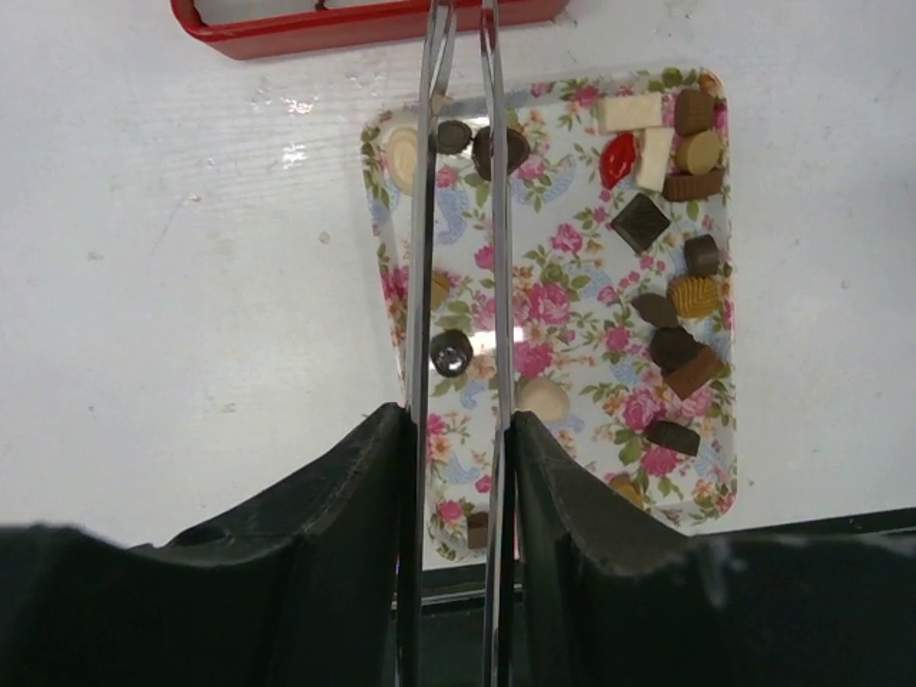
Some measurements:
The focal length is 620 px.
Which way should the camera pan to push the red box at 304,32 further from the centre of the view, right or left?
right
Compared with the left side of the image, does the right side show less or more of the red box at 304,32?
less
